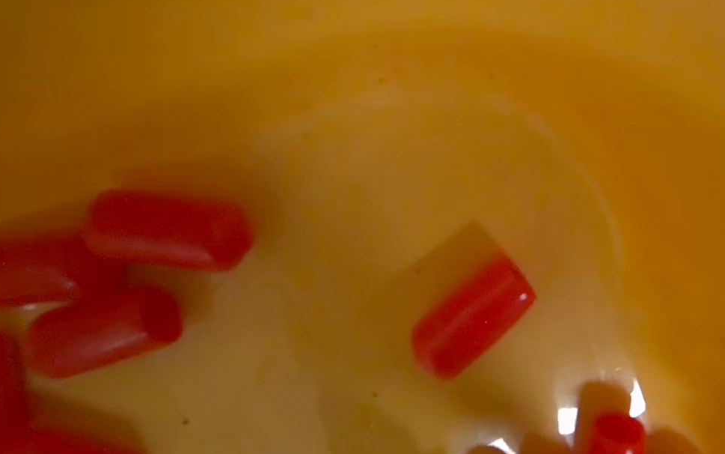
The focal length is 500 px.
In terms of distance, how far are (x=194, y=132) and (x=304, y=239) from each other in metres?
0.02

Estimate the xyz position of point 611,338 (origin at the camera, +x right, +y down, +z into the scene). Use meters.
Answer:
(0.048, 0.020, 0.087)

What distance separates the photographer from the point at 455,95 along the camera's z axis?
0.08 metres

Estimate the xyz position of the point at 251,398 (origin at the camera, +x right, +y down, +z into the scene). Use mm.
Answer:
(-20, 32, 107)

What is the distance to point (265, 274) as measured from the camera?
0.326 feet

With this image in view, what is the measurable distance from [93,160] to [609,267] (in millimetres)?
91

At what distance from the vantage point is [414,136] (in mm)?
87

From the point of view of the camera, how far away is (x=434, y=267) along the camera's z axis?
0.09 metres

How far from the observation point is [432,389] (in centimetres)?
9.8

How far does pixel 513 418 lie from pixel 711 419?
0.131 feet

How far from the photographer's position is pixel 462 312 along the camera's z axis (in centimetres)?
8.7

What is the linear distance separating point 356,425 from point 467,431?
0.88 inches

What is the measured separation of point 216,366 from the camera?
10.7 centimetres

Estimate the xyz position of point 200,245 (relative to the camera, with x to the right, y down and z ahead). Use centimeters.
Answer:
(-2.5, 0.3, 9.3)

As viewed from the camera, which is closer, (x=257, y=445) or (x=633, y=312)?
(x=633, y=312)

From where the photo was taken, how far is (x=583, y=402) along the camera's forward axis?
0.301 feet

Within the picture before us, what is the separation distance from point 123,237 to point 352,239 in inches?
1.40

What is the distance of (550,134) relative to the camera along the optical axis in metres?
0.08

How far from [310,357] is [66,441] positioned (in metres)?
0.05

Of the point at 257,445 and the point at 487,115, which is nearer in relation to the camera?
the point at 487,115
